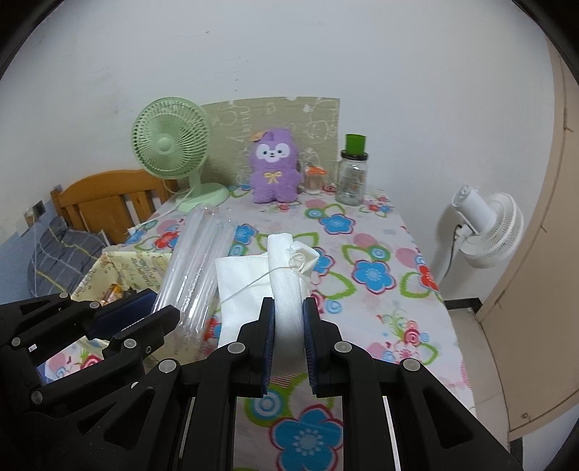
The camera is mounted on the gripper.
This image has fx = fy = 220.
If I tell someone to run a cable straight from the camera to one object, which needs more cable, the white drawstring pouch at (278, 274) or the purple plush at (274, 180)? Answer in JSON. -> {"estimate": "the purple plush"}
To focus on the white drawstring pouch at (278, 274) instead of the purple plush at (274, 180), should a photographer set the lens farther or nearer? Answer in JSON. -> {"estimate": "nearer"}
